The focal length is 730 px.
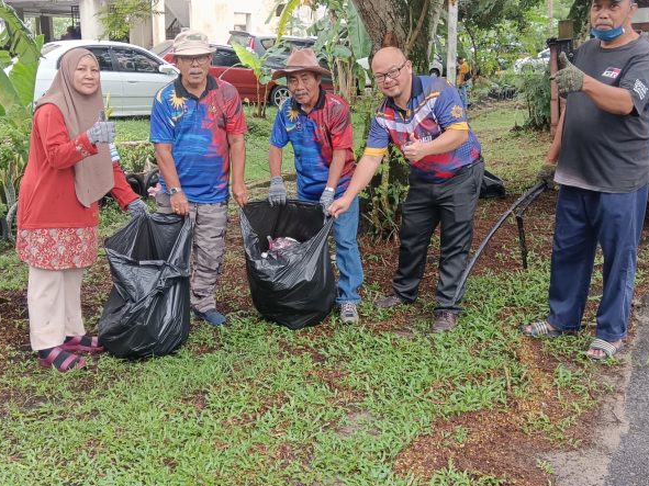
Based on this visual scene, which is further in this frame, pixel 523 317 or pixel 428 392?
pixel 523 317

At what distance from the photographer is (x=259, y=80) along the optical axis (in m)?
10.2

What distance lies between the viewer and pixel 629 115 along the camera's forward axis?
3.76m

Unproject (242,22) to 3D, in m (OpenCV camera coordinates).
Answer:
(-3.62, -9.71, 31.99)

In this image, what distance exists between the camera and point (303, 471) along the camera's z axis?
3085 millimetres

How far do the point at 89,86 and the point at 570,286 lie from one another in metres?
2.90

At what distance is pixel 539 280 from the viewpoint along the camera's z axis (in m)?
5.33

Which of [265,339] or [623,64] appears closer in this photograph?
[623,64]

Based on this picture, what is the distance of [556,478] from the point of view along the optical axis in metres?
3.05

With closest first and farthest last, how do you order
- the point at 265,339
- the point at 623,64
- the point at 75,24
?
the point at 623,64, the point at 265,339, the point at 75,24

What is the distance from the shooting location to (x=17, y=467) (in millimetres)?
3090

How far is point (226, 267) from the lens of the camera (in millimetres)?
5888

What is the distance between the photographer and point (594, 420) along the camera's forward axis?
3.51m

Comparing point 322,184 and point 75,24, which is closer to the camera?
point 322,184

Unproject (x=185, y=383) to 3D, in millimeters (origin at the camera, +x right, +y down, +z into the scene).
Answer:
(-718, 722, 3801)

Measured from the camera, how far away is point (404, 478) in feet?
9.84

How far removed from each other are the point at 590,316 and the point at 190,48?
2990 mm

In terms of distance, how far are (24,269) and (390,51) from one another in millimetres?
3415

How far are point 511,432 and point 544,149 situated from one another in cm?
820

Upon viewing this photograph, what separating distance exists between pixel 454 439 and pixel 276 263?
1.51m

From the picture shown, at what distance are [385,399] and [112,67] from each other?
12.2m

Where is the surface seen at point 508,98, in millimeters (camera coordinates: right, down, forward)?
(5137, -4042, 20405)

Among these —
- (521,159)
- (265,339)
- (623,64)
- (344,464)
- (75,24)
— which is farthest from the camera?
(75,24)
